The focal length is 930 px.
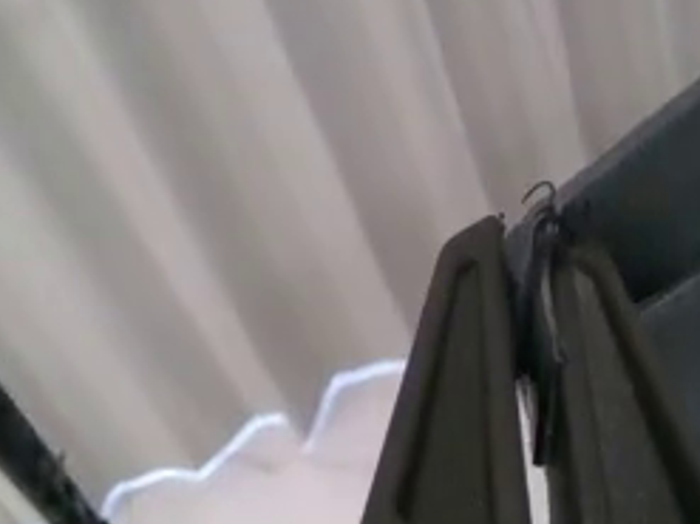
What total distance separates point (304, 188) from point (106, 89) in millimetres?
319

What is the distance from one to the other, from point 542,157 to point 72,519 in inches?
37.64

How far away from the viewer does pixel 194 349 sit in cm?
148.4

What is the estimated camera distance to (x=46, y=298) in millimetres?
1365

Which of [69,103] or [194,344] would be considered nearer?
[69,103]

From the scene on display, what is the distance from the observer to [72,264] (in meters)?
1.35

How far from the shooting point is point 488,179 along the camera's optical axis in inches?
57.10

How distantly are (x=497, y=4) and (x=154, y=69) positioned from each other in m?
0.48

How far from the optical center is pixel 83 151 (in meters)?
1.27

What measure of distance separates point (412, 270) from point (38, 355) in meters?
0.59

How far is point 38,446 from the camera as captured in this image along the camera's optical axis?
75.0 centimetres

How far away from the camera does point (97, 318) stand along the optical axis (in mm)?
1397

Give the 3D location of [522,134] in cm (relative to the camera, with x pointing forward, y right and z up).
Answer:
(143.9, 27.5, 19.9)

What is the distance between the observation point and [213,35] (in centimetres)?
124.6

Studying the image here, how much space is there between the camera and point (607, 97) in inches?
57.22

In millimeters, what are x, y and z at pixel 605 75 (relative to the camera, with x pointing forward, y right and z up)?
(1429, 404, 294)

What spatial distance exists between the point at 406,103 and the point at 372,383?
0.50 meters

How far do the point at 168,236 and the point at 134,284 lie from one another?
97mm

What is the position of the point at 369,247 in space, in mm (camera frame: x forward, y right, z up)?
(1465, 35, 21)
